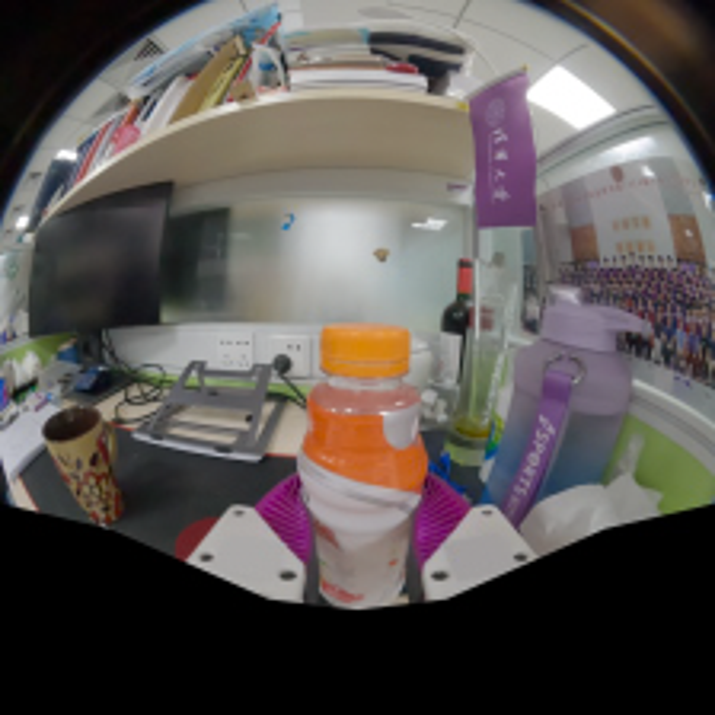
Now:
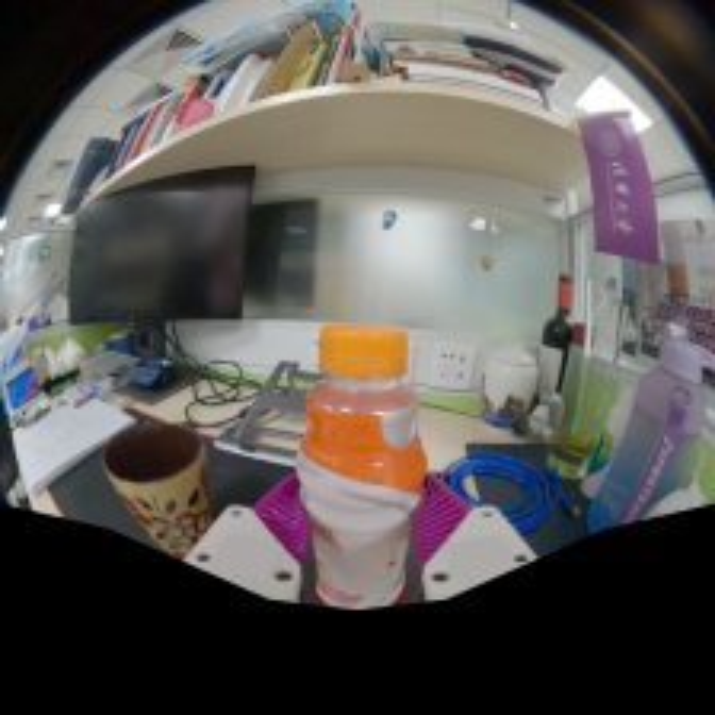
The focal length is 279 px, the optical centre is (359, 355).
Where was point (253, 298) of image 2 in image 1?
[174, 304]
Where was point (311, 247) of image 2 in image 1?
[224, 254]
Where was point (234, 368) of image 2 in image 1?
[159, 371]
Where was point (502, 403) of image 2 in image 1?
hidden
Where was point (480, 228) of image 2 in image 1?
[377, 222]
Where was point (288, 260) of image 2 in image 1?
[204, 267]
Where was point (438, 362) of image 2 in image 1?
hidden
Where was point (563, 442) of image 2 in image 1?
[458, 427]
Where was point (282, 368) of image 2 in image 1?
[192, 367]
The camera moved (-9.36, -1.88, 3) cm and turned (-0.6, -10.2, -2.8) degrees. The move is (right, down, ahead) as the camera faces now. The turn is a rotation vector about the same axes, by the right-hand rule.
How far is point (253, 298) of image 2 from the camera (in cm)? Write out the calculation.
Match in image 1: (174, 304)
Lens distortion: too large to triangulate
Depth ≈ 56.2 cm
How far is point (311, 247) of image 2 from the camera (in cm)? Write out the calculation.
Match in image 1: (224, 254)
Lens distortion: too large to triangulate
Depth ≈ 51.9 cm
